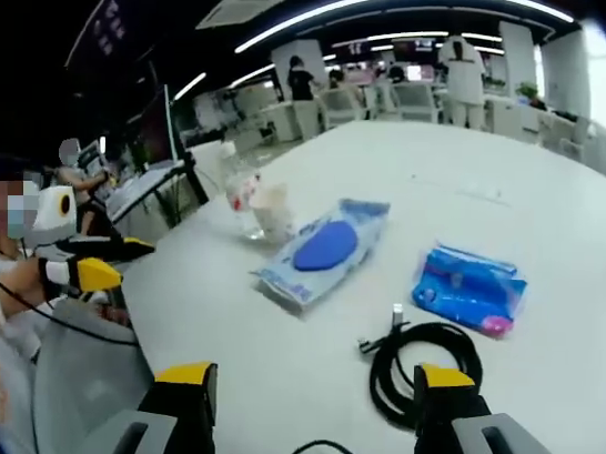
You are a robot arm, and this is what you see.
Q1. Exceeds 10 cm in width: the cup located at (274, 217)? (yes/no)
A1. No.

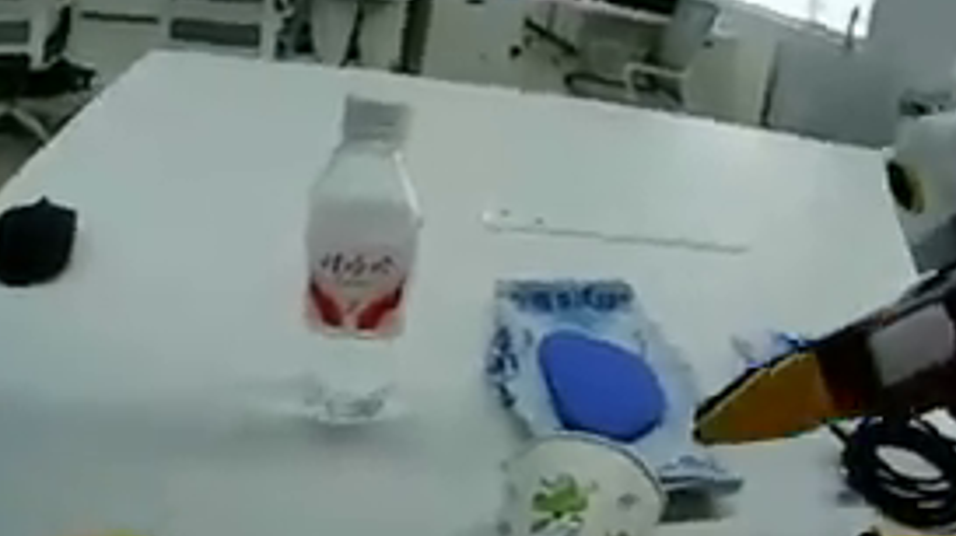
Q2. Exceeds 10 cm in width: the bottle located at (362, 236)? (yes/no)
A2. No.

